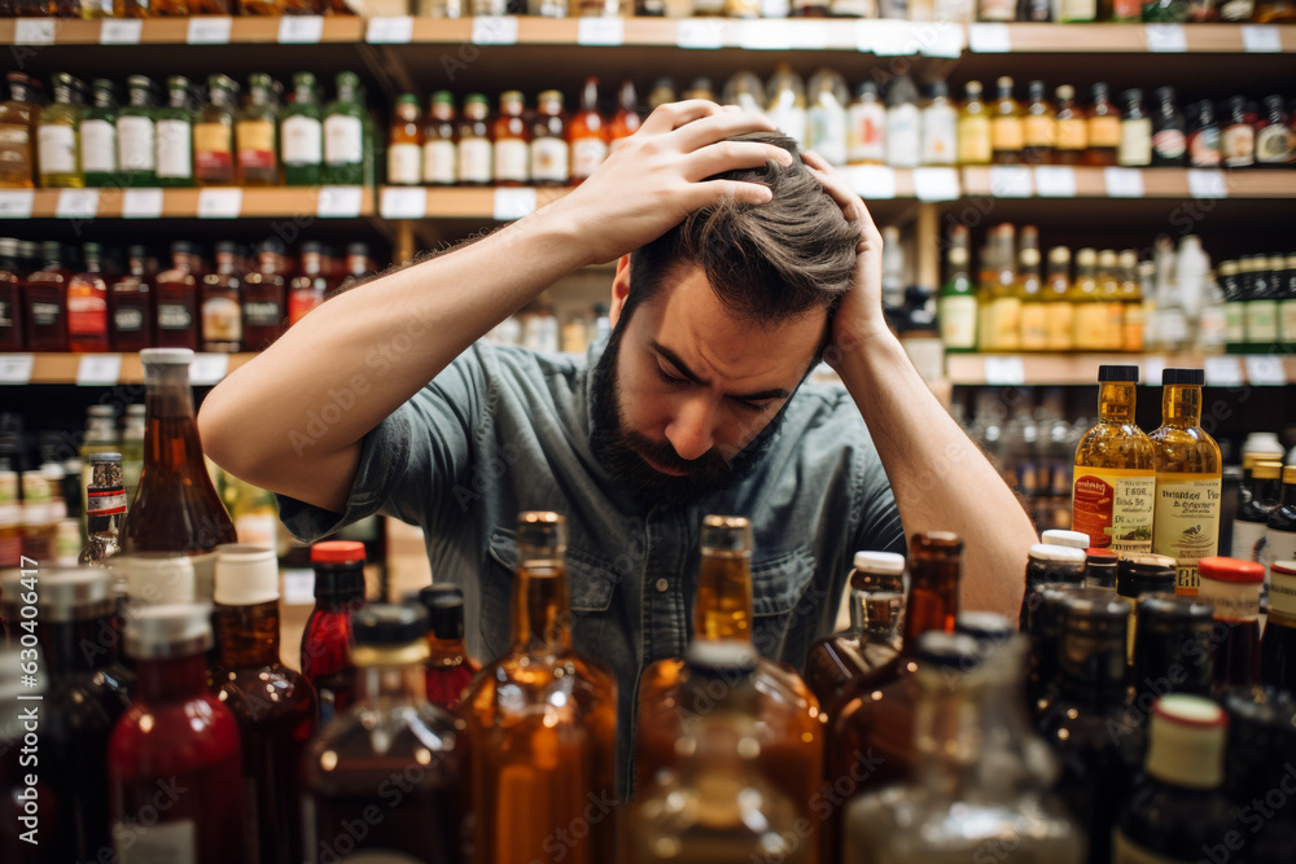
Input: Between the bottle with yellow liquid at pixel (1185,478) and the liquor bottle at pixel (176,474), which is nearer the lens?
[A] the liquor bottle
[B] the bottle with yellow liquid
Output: [A]
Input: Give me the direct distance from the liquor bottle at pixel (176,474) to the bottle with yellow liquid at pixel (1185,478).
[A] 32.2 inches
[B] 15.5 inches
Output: [A]
